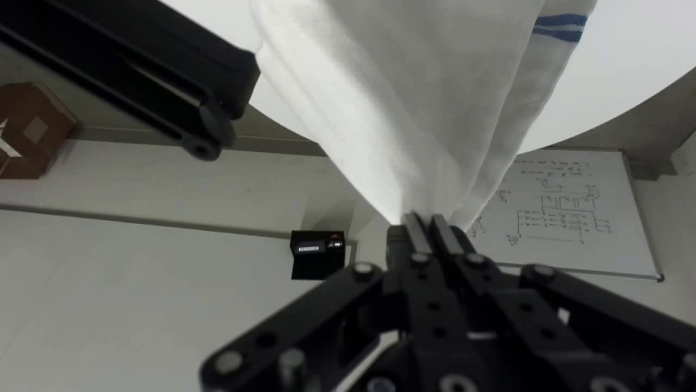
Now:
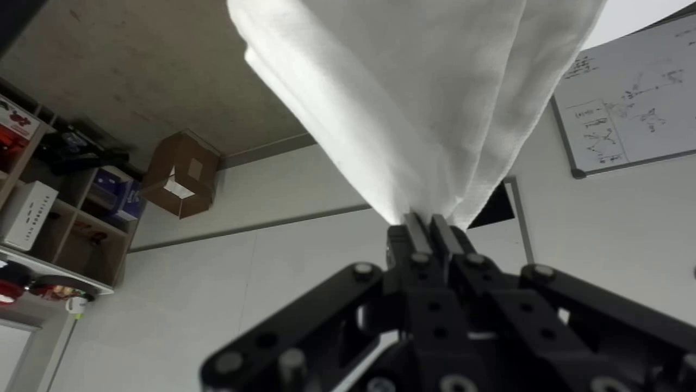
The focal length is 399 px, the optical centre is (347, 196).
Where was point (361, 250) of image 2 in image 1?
[193, 273]
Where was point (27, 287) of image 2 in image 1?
out of view
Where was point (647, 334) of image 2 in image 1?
on the gripper
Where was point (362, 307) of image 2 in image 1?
on the gripper
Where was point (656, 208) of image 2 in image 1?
hidden
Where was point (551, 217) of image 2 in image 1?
hidden
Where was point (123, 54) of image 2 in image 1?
out of view
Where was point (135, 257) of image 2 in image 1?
out of view
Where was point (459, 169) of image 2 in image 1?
moved
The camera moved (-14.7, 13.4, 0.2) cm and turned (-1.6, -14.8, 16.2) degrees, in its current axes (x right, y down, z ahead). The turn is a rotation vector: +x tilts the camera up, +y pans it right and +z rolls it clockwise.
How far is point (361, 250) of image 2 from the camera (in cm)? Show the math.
In image 1: (193, 273)
Lens distortion: small
Corrected for the turn = (193, 273) rotated by (1.6, 14.8, -16.2) degrees = (326, 281)
Parallax in x = 326 − 361 = -35 px
Pixels from centre = 326 − 347 = -21 px
Depth = (focal length × move right − pixels from centre × move ahead) / parallax = (399 × (-14.7) − (-21) × 0.2) / (-35) = (-5865.3 − (-4.2)) / (-35) = -5861.1 / (-35) = 167.5 cm
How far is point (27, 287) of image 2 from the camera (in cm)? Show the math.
In image 1: out of view, so can't triangulate
Depth by eye ≈ 201.6 cm
